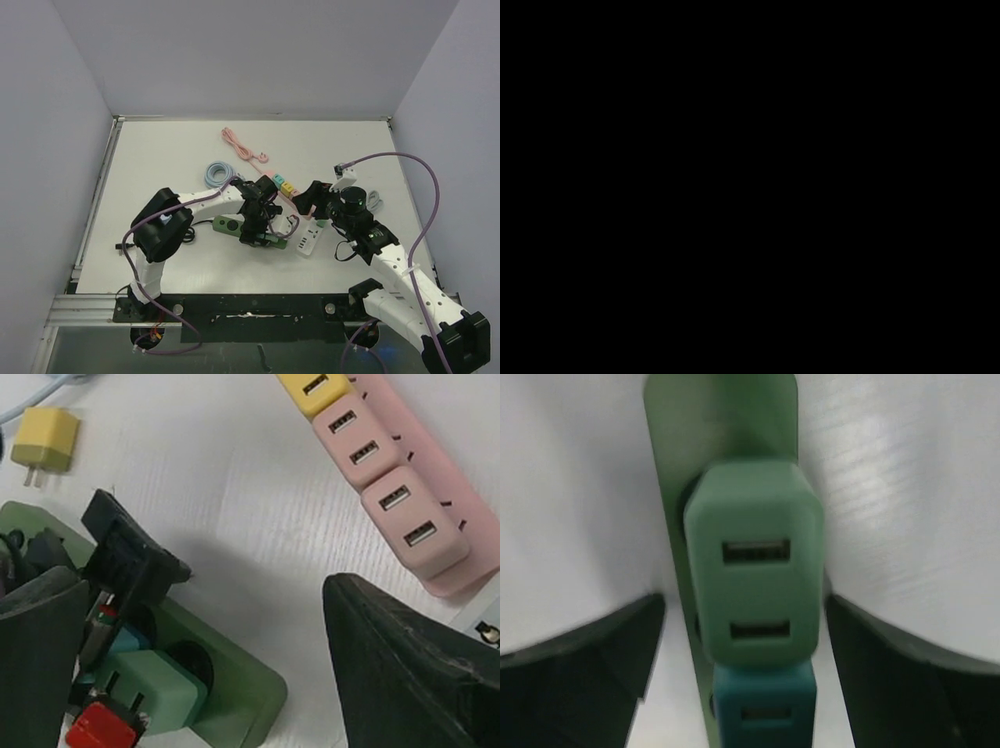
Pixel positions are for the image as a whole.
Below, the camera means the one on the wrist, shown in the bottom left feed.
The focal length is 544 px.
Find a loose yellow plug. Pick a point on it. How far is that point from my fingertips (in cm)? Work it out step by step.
Where the fingertips would meet: pixel (203, 579), depth ~ 14.9 cm
Loose yellow plug: pixel (44, 442), depth ~ 40.1 cm
Ahead = object depth - fingertip depth = 40.1 - 14.9 = 25.2 cm
Right of the fingertips ~ -12.1 cm
Down from the fingertips ~ -7.0 cm
Straight-line distance = sqrt(ahead**2 + right**2 + down**2) = sqrt(25.2**2 + (-12.1)**2 + (-7.0)**2) = 28.8 cm
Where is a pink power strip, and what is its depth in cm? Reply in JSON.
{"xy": [381, 434], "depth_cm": 23.0}
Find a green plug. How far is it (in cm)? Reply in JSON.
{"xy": [167, 689], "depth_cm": 25.9}
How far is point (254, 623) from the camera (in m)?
0.317
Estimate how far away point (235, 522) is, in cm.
33.8
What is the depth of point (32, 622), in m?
0.106
